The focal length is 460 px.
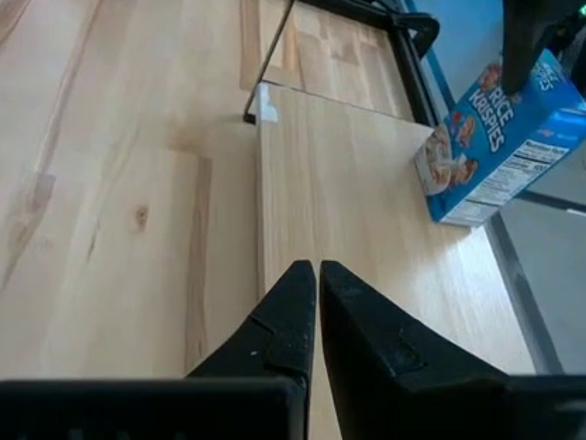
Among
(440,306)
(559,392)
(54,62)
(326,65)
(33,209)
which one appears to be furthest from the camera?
(326,65)

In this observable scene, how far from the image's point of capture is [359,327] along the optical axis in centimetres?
7.3

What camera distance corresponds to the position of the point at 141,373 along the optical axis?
0.262 metres

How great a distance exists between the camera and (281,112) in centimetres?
36.9

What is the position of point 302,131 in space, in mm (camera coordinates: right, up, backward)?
(7, 71, -365)

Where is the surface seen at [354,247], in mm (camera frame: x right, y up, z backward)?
(42, -19, -318)

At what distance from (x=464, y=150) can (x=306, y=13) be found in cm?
33.0

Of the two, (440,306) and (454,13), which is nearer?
(440,306)

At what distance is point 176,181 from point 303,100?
0.421 ft

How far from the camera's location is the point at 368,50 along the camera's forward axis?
57.7cm

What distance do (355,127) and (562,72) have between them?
15.8 centimetres

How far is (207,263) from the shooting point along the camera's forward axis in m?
0.318

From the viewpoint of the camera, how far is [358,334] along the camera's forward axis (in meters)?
0.073

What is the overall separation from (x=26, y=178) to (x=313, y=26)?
0.390 meters

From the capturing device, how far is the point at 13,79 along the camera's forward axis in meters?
0.341

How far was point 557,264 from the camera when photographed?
74.90 inches

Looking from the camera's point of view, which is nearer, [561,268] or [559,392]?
[559,392]

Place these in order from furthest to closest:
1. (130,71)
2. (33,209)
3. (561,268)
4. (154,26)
(561,268) → (154,26) → (130,71) → (33,209)

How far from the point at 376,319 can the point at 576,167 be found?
281.1cm

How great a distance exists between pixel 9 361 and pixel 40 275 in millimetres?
52

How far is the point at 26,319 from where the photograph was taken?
10.00 inches

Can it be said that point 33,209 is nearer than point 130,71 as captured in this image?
Yes

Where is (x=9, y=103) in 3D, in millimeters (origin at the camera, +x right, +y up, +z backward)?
(-210, 86, -328)
